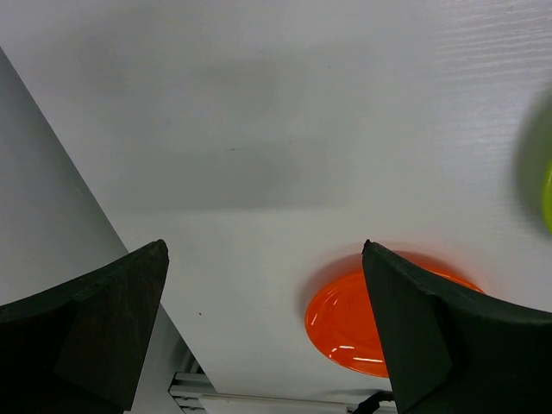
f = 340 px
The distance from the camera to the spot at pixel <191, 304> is 33.3 cm.
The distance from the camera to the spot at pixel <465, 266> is 24.5 cm.
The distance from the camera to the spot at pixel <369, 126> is 19.5 cm.
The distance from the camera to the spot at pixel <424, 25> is 16.0 cm.
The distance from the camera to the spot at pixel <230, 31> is 17.7 cm.
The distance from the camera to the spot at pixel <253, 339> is 35.3 cm.
